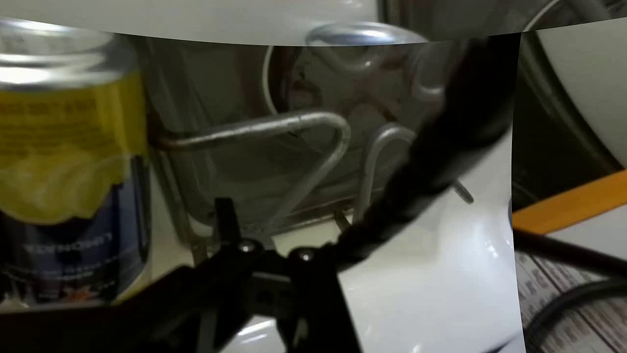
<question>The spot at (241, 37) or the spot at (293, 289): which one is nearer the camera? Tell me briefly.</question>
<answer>I'd say the spot at (293, 289).</answer>
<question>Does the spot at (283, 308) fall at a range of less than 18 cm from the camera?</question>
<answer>yes</answer>
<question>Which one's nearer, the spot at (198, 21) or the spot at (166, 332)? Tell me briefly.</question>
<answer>The spot at (166, 332), by the look of it.</answer>
